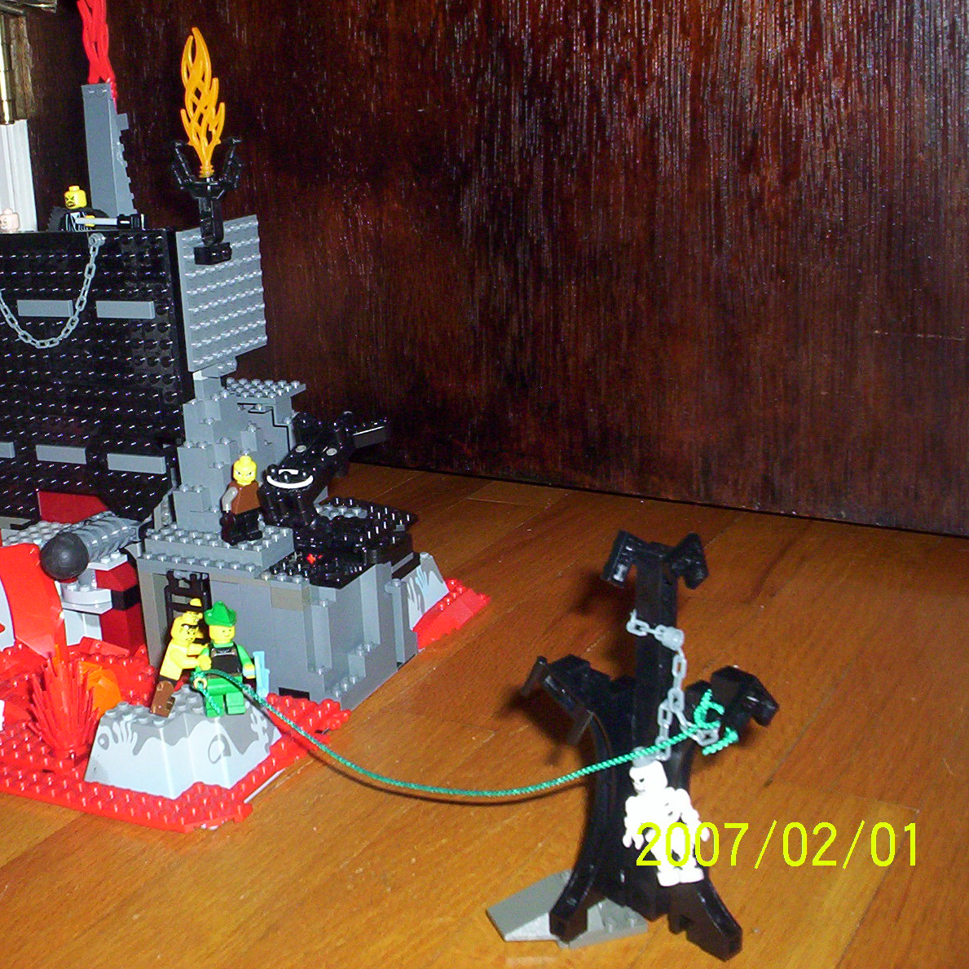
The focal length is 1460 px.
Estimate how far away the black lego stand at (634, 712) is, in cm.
46.3
